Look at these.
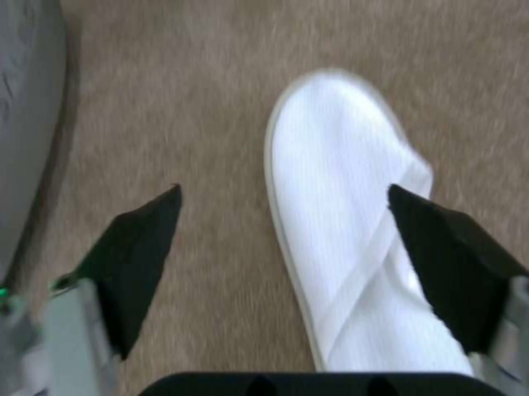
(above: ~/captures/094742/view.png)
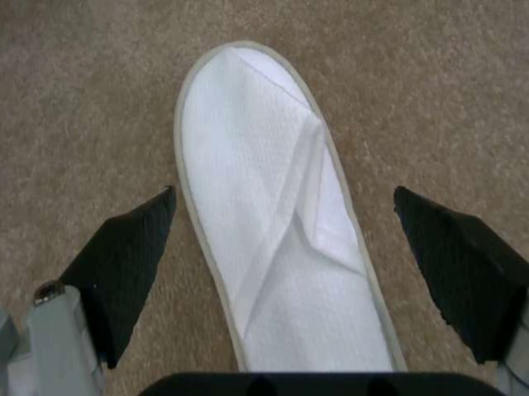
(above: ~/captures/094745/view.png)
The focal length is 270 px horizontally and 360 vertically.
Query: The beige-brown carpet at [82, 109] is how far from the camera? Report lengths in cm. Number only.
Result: 25.1
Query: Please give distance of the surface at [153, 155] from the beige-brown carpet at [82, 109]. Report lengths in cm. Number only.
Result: 8.6
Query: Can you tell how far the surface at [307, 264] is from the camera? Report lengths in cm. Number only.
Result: 18.3
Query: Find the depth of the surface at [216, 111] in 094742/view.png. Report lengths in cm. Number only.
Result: 28.0
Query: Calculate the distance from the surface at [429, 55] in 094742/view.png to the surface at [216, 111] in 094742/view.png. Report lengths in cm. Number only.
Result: 21.2
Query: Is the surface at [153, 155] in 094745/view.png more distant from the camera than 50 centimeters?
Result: No
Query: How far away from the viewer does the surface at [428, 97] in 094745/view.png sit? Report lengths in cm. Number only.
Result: 23.4
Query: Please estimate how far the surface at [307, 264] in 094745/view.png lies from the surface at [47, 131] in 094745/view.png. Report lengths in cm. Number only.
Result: 25.1
